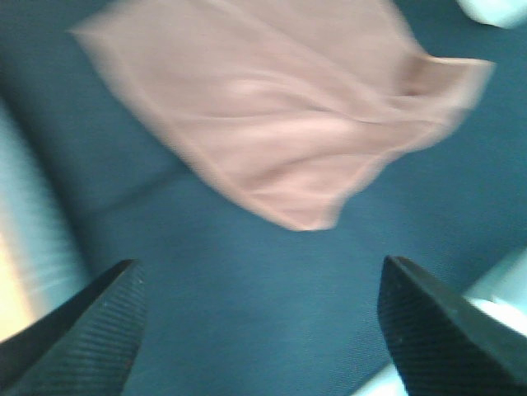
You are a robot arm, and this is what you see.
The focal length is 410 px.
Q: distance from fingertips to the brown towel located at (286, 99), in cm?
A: ~35.3 centimetres
